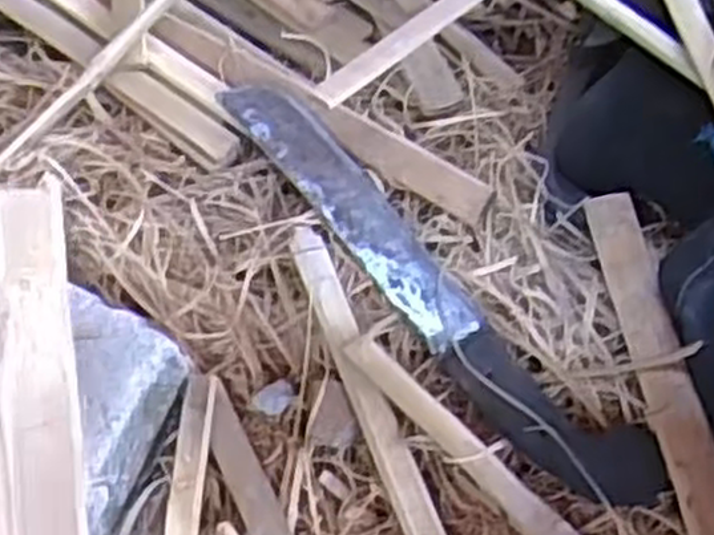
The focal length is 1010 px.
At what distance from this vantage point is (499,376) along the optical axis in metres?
0.61

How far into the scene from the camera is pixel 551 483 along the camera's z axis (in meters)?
0.59

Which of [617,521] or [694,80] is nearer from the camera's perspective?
[617,521]

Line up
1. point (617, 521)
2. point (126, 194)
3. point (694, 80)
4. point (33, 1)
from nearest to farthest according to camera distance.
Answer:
point (617, 521)
point (694, 80)
point (126, 194)
point (33, 1)

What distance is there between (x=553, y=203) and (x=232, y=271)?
0.22 meters

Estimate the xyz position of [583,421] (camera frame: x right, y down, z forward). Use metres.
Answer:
(0.136, 0.093, 0.602)

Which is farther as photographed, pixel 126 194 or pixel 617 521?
pixel 126 194

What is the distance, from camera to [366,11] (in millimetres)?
781

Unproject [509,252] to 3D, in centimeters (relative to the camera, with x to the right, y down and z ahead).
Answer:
(9.9, -0.9, 65.4)

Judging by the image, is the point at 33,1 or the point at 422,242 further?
the point at 33,1

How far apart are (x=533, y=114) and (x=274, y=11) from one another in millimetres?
222

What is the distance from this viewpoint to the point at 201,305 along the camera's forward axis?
669mm

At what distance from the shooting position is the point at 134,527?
2.056 ft

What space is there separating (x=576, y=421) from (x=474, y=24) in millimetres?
358

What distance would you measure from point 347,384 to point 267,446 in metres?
0.06

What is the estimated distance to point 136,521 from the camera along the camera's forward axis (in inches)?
24.71

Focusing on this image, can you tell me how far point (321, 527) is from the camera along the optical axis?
59.1 centimetres

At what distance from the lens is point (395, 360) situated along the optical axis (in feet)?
2.06

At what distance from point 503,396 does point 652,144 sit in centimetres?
19.6

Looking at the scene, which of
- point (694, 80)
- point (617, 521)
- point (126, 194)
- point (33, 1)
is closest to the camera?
point (617, 521)

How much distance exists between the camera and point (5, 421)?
0.24 m

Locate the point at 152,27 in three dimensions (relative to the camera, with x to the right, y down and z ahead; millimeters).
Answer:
(-154, -182, 778)

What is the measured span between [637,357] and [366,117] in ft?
0.84
